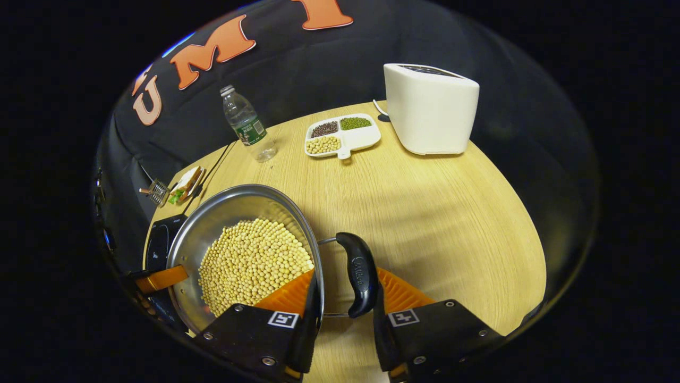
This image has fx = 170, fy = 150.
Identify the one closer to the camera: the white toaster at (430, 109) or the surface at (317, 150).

Should be the white toaster at (430, 109).

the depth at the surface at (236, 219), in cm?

I'd say 23.3cm.

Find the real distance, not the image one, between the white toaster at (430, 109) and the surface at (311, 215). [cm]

Close to 23.1cm.

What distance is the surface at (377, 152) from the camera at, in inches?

That's 11.6in.

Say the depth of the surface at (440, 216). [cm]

The depth is 19.1cm.

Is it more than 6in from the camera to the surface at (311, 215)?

Yep

